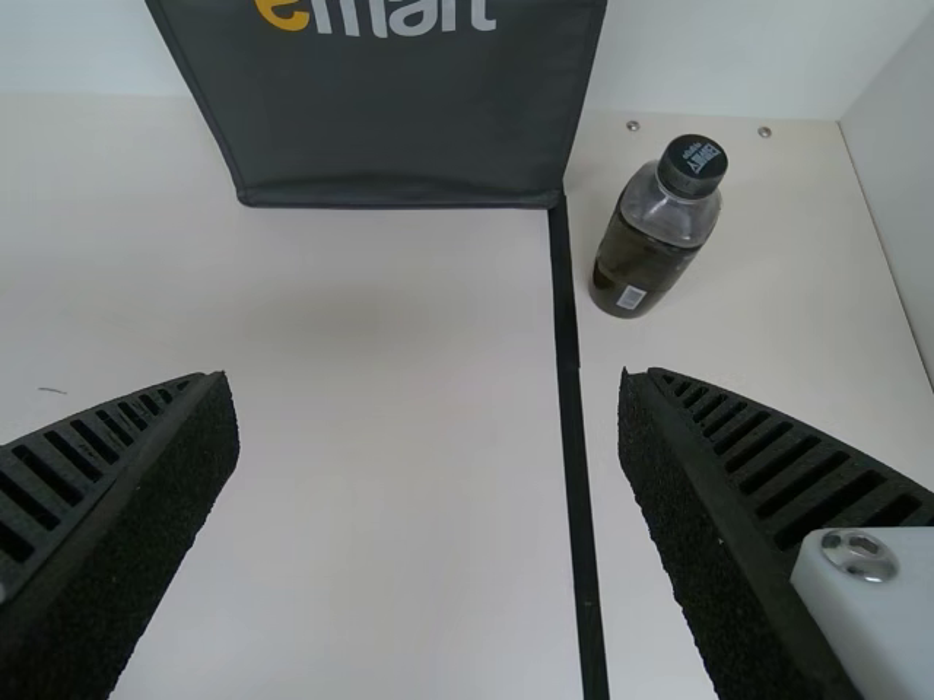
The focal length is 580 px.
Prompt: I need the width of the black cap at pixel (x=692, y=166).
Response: 4 cm.

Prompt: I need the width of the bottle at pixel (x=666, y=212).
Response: 6 cm.

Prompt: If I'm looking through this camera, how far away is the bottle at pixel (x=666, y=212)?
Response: 38 cm.

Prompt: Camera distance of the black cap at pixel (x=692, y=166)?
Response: 35 cm.

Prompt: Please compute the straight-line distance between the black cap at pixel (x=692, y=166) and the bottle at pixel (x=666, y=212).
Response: 3 cm.

